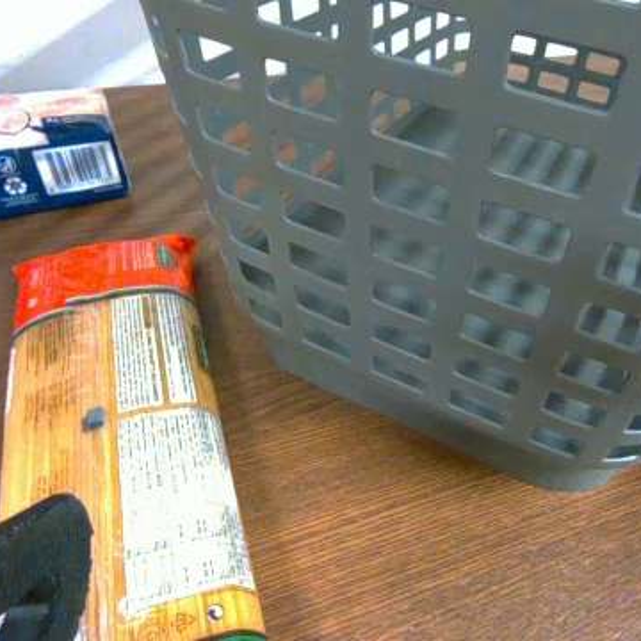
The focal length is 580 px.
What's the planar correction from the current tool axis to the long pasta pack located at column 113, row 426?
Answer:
left by 4.8 inches, down by 2.8 inches
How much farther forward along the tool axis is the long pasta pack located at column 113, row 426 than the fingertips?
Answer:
4.8 inches
